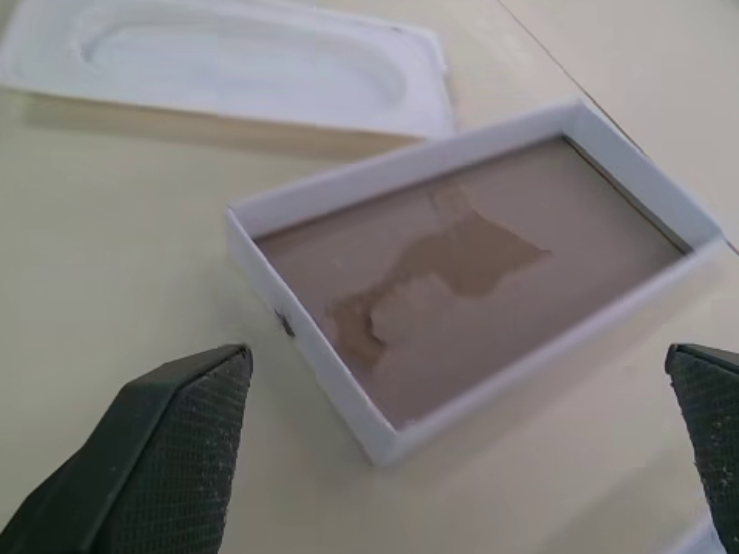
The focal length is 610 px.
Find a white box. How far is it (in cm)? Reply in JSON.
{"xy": [310, 199], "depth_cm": 21.5}
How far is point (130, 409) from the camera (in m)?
0.071
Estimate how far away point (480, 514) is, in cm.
17.8
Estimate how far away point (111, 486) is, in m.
0.060
